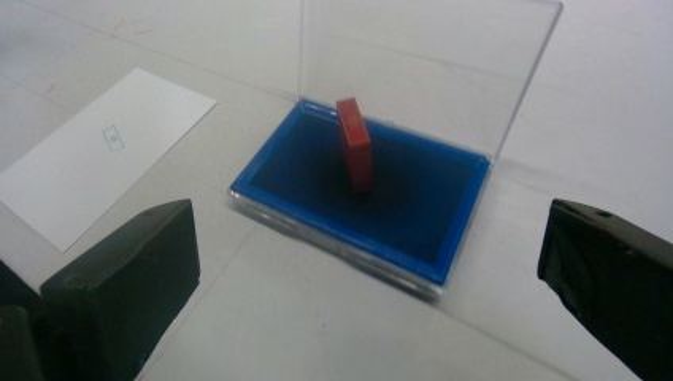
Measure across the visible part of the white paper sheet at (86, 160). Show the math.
Real size ≈ 14.9 cm
Opposite edges: (24, 221), (168, 81)
Apparent size = √((168 − 24)² + (221 − 81)²) = 201 px
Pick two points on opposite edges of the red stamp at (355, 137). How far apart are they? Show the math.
Real size ≈ 5.1 cm
Opposite edges: (349, 99), (365, 191)
Apparent size = √((365 − 349)² + (191 − 99)²) = 93 px
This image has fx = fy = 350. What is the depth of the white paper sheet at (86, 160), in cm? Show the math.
Distance from the camera = focal length × real size ÷ apparent size = 350 × 14.9 ÷ 201 = 25.9 cm
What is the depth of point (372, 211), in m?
0.19
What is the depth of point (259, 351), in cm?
17.1
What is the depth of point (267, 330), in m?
0.18
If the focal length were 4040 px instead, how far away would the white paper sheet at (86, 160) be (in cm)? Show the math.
Distance from the camera = focal length × real size ÷ apparent size = 4040 × 14.9 ÷ 201 = 299.5 cm
